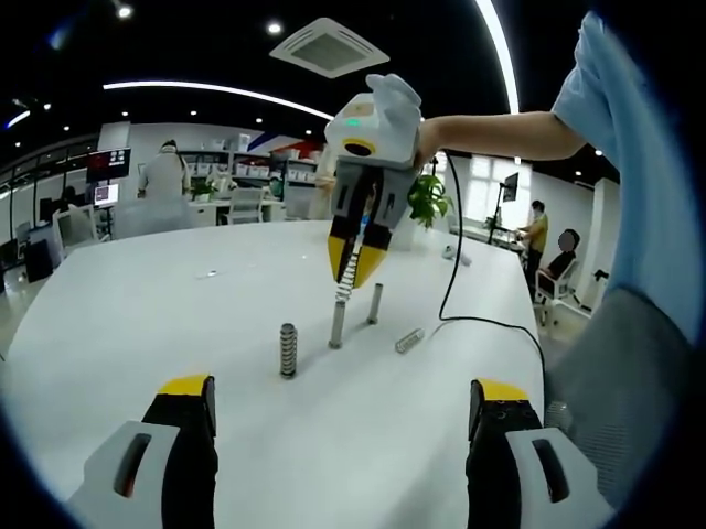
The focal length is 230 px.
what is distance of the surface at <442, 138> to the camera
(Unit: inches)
8.8 inches.

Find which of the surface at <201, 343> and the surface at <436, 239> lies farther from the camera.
The surface at <436, 239>.

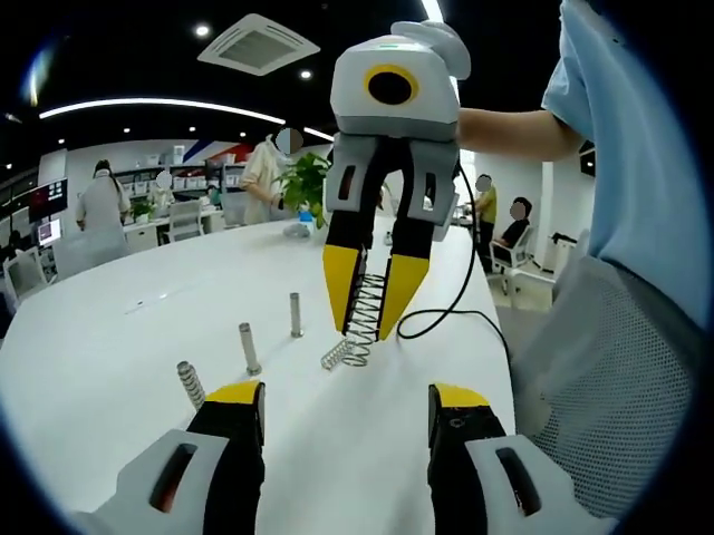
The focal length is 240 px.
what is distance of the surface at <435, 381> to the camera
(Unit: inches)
8.6 inches.

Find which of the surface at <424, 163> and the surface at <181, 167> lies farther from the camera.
The surface at <181, 167>.

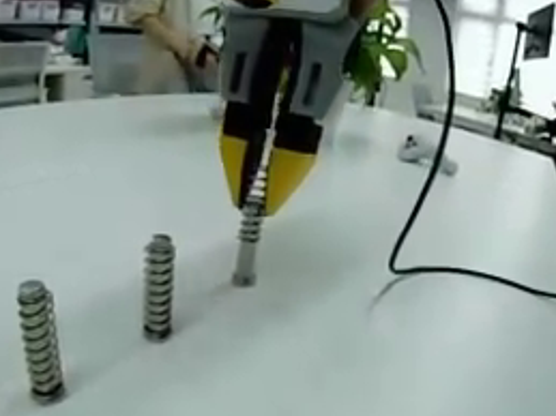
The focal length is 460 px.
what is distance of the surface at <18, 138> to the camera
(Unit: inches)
26.0 inches.

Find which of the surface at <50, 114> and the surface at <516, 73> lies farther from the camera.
The surface at <516, 73>.

